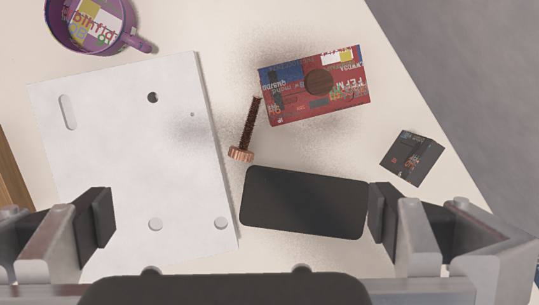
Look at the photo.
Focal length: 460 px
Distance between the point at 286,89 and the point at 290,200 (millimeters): 129
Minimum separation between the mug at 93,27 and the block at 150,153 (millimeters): 6
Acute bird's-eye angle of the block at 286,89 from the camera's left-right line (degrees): 14
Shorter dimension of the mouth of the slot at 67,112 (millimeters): 12
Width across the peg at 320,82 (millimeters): 28
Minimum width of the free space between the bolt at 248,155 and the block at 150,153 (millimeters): 9
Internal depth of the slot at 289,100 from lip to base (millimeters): 4
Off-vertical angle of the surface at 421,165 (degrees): 90
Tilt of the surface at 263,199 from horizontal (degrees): 0
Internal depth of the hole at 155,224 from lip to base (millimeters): 7
